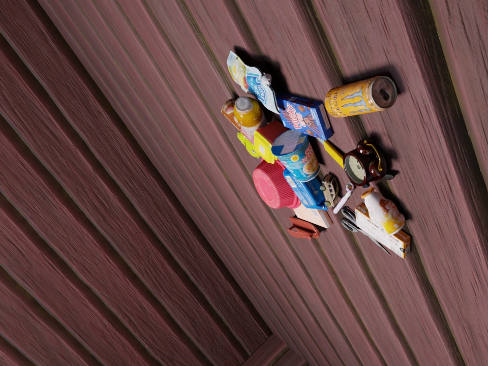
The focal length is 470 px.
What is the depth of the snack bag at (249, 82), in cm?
109.7
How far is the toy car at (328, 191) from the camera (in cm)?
118.4
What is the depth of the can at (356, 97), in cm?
83.0
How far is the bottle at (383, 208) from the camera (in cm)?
102.4
